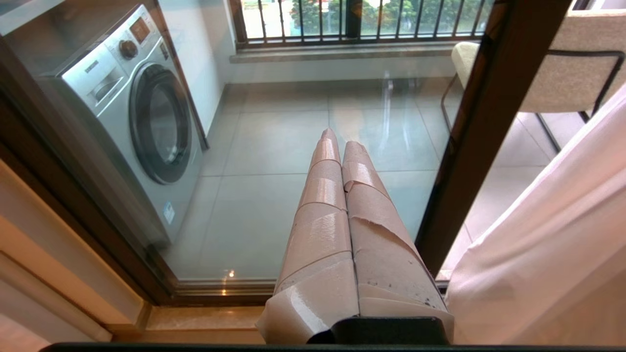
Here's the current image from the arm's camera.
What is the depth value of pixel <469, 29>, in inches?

about 19.5 inches

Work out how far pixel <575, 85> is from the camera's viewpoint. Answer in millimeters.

about 1335 millimeters

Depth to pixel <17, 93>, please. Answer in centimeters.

about 56.8 centimeters

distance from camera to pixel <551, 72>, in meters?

about 1.289 meters

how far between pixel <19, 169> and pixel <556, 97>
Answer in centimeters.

about 188.6 centimeters

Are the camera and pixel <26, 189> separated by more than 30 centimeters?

yes

